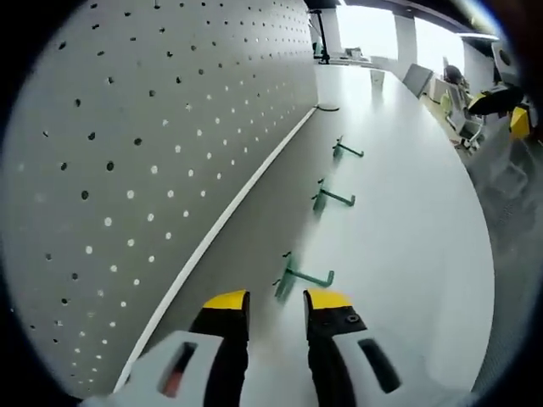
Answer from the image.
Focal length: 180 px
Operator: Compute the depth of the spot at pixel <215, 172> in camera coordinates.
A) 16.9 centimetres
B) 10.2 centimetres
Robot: A)
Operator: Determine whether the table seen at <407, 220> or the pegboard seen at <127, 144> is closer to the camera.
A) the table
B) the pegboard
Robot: B)
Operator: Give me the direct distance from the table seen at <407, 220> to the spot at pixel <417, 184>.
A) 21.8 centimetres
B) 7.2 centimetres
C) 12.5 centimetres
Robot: B)
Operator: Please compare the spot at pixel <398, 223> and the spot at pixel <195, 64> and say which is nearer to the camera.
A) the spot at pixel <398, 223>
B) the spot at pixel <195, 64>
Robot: B)
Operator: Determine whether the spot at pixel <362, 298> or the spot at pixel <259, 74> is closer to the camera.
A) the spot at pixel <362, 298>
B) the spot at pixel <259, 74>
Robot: A)
